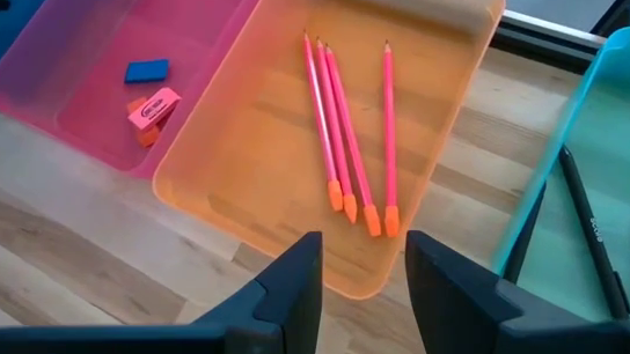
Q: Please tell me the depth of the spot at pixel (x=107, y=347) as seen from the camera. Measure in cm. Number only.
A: 3.5
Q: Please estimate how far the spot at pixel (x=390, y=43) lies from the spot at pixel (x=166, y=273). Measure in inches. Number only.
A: 11.7
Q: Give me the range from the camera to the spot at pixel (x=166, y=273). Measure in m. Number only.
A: 0.333
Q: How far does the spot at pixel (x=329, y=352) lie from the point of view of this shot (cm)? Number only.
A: 28.9
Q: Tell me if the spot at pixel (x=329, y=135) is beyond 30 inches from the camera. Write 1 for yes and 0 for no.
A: 0
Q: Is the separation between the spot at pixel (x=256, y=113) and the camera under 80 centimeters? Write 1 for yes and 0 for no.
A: 1
